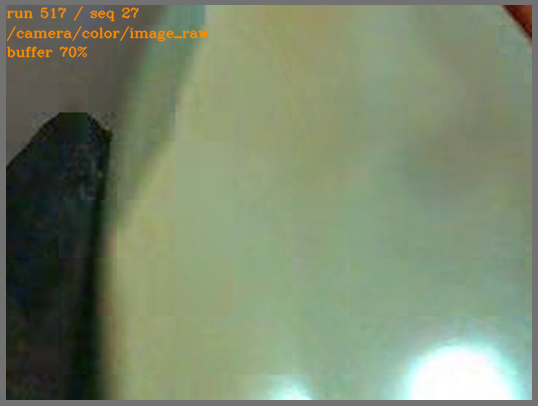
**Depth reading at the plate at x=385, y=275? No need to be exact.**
roughly 14 centimeters

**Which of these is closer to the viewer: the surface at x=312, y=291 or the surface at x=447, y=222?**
the surface at x=312, y=291

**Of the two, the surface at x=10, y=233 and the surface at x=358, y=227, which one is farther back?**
the surface at x=358, y=227

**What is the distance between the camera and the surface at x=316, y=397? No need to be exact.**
roughly 12 centimeters

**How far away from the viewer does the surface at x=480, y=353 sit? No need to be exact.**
roughly 16 centimeters

